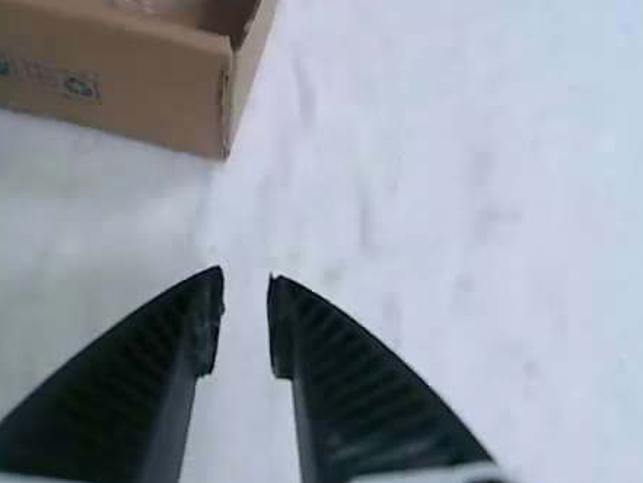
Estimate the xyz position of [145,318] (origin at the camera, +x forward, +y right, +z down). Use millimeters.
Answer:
(115, -31, 14)

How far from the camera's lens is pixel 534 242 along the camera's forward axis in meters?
0.201

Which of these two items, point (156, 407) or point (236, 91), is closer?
point (156, 407)

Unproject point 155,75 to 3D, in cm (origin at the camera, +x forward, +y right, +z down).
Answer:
(16.2, -4.2, -4.2)

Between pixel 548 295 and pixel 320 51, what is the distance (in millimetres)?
104

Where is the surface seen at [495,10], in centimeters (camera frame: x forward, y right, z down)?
(23.6, 6.2, -8.3)

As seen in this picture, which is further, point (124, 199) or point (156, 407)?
point (124, 199)

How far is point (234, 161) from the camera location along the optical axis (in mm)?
195

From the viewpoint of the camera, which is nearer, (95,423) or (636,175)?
(95,423)

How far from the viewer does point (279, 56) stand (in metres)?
0.213

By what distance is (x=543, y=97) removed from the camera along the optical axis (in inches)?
8.82

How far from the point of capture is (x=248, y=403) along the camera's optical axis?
170mm

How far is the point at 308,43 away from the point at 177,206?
0.243ft

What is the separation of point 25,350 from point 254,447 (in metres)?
0.063

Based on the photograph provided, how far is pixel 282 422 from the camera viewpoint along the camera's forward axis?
17.0cm

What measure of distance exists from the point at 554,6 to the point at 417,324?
13.6 cm

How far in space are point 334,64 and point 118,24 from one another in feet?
0.280

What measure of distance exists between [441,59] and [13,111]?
139 mm

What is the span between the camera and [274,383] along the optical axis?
0.173 meters

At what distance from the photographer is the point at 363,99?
0.694ft

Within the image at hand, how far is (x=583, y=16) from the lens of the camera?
0.243 meters
